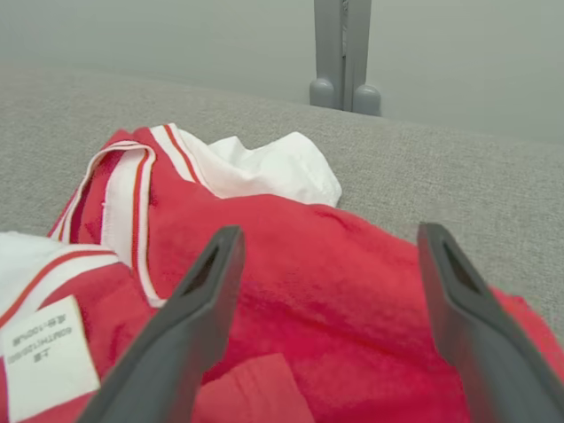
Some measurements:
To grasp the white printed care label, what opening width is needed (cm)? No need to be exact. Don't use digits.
Three centimetres.
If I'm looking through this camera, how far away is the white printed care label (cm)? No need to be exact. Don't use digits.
Thirteen centimetres.
